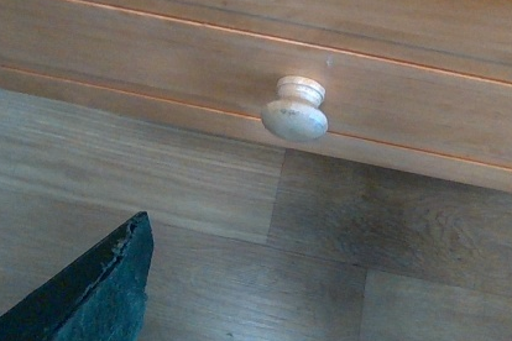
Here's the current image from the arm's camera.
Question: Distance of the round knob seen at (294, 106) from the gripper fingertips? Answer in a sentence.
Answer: The gap between the jaw tips and the round knob seen at (294, 106) is about 3.1 inches.

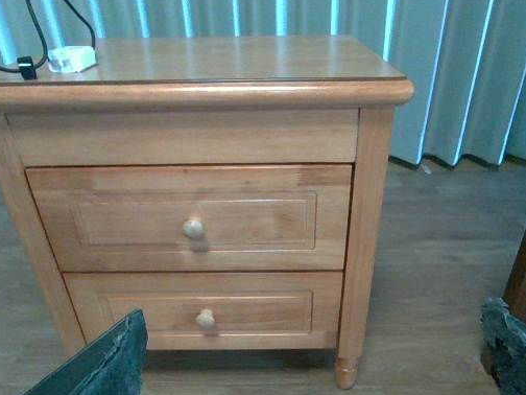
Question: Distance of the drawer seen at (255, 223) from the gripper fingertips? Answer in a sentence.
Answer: The gap between the jaw tips and the drawer seen at (255, 223) is about 15.9 inches.

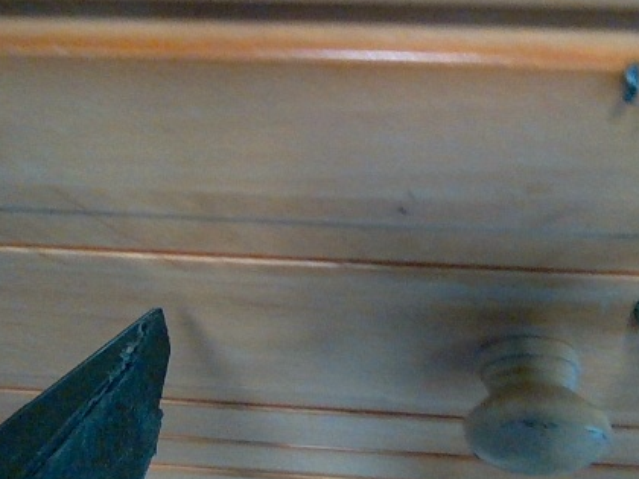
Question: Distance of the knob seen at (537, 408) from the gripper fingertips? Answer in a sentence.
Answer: The gap between the jaw tips and the knob seen at (537, 408) is about 1.0 inches.

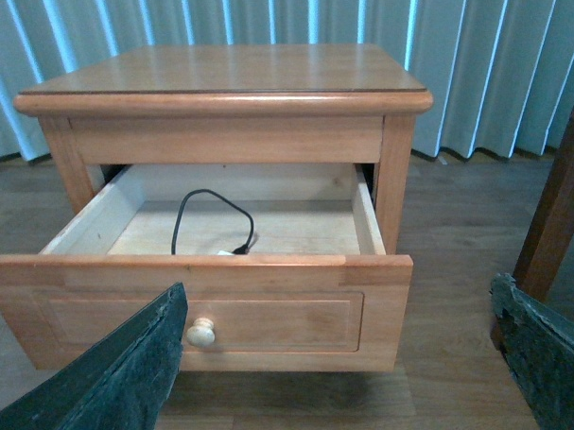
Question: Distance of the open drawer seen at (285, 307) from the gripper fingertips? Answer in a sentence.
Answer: The gap between the jaw tips and the open drawer seen at (285, 307) is about 9.6 inches.

